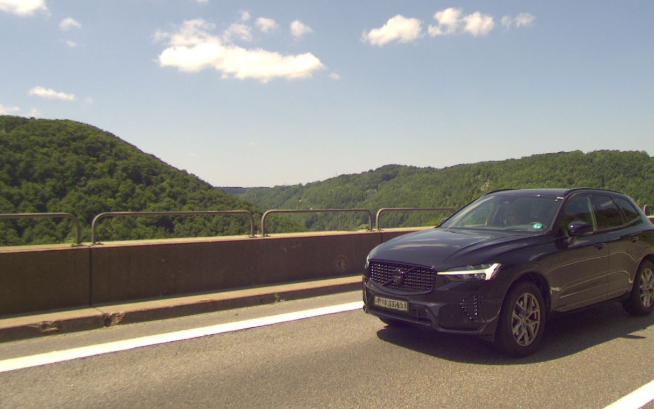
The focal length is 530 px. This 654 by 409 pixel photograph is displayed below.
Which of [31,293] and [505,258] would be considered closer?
[505,258]

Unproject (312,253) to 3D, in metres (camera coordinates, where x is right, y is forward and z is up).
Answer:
(-0.23, 8.85, -0.77)

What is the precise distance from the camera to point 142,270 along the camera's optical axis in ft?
23.5

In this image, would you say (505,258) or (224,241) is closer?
(505,258)

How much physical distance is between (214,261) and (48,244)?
2114 millimetres

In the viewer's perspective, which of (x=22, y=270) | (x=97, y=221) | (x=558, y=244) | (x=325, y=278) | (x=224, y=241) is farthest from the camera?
(x=325, y=278)

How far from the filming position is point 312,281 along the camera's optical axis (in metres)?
8.42

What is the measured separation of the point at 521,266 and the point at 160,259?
4.71 m

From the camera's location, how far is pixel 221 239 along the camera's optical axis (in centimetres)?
785

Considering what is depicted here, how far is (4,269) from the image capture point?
20.4 feet

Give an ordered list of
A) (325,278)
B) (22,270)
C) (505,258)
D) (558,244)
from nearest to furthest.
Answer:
(505,258) < (558,244) < (22,270) < (325,278)

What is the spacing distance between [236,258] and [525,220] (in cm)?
415

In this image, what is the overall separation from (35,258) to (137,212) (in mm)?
1336

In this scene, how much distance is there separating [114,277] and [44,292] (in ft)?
2.60

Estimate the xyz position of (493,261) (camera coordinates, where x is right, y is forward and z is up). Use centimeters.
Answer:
(162, 512, -53)

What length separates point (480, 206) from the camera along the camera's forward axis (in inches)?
275

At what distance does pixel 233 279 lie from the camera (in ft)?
26.1

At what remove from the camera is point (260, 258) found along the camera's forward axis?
826 cm

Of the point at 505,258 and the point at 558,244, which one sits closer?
the point at 505,258

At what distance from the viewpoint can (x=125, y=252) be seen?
23.1ft

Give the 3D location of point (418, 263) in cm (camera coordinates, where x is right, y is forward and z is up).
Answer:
(93, 539, -58)

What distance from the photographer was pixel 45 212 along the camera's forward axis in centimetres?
664

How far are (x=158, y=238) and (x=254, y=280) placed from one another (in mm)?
1514
